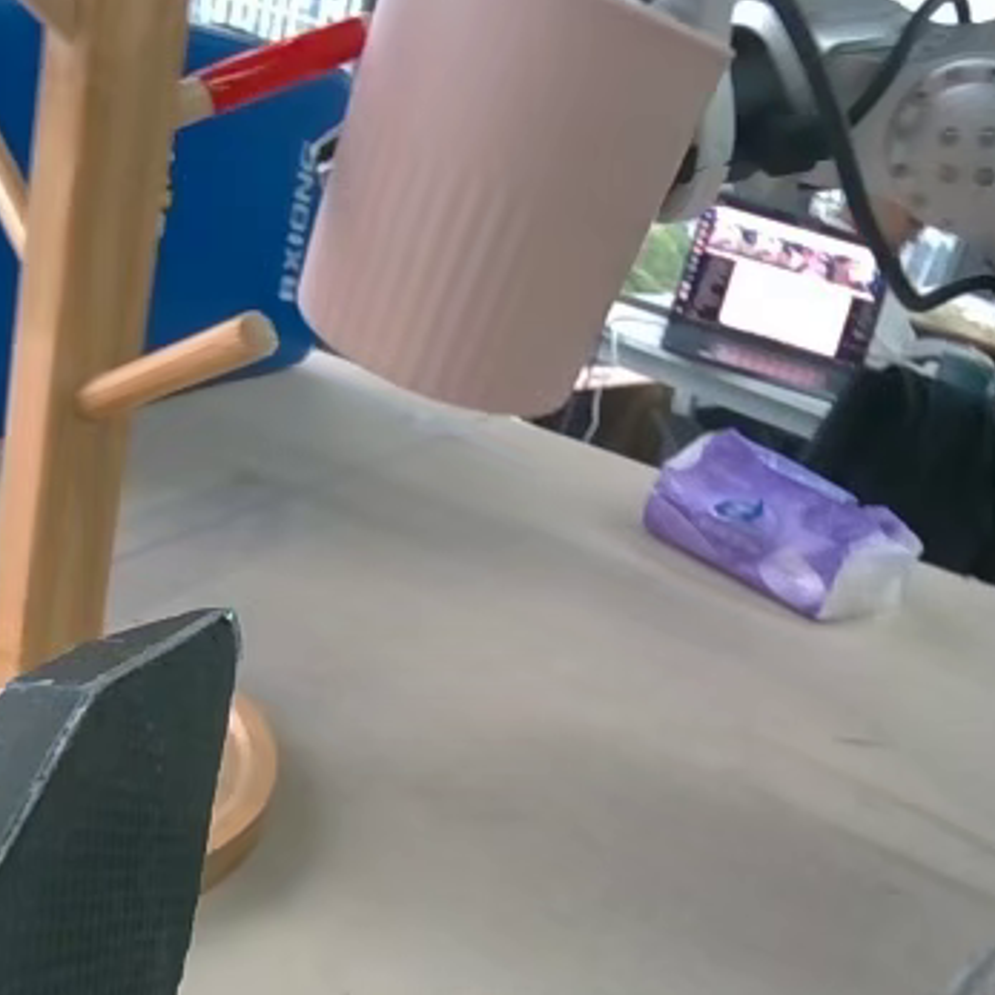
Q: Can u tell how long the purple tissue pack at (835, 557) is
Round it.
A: Maybe 14 centimeters.
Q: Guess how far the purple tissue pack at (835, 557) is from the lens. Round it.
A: The purple tissue pack at (835, 557) sits about 55 centimeters away.
